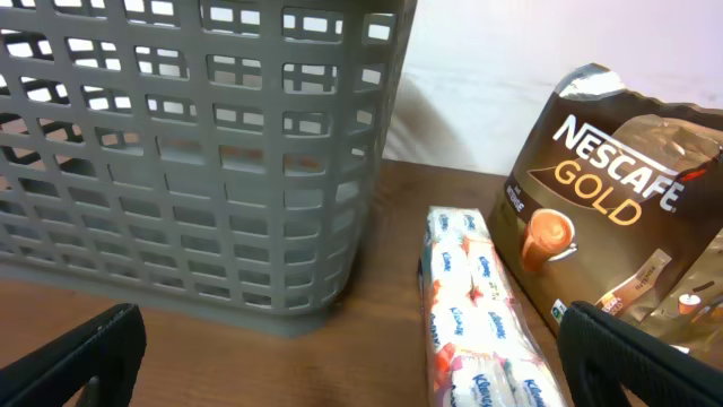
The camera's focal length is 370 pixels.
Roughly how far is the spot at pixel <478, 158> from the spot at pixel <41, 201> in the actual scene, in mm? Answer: 561
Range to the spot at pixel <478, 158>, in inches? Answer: 24.2
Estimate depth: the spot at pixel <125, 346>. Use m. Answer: 0.088
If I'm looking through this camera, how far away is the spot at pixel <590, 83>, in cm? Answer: 34.8
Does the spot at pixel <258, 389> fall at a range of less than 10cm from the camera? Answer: no
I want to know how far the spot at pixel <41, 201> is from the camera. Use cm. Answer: 24.2
